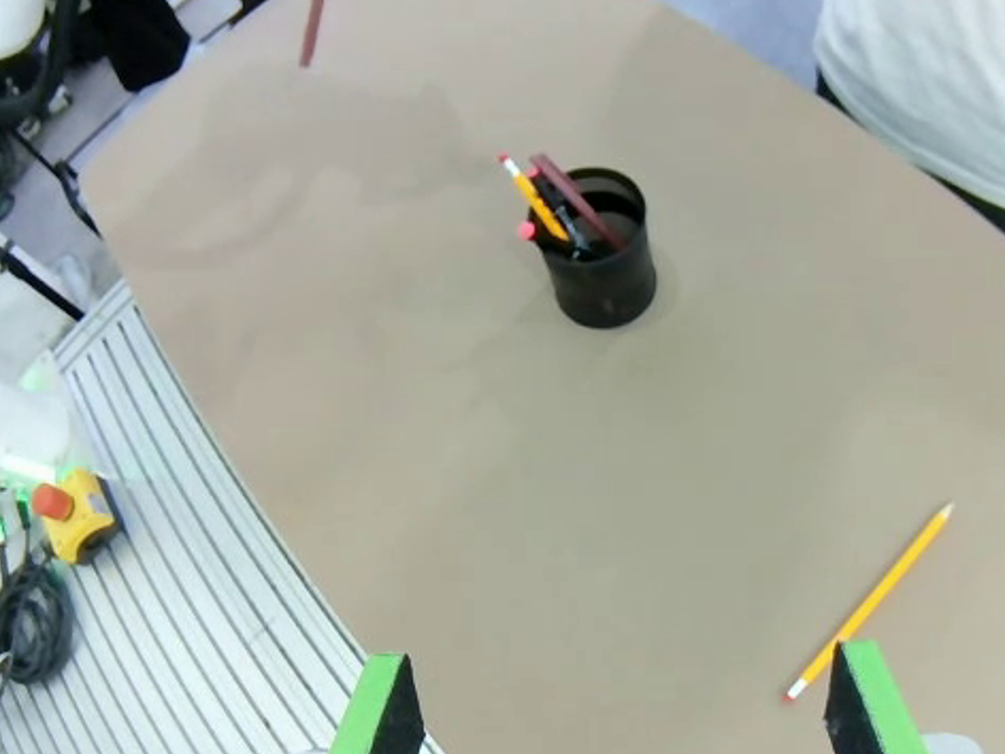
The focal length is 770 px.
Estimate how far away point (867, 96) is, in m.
0.736
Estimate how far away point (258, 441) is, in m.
0.604
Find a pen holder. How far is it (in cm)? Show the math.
Position in the image: (603, 288)
Opposite edges: (579, 169), (608, 326)
Size in pixels = √((608 - 579)² + (326 - 169)²) = 160 px
True size ≈ 12.0 cm
Distance from the camera = focal length · true size / size in pixels = 770 · 12.0 / 160 = 57.8 cm
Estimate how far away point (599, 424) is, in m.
0.573
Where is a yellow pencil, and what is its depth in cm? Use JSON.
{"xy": [935, 525], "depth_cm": 51.5}
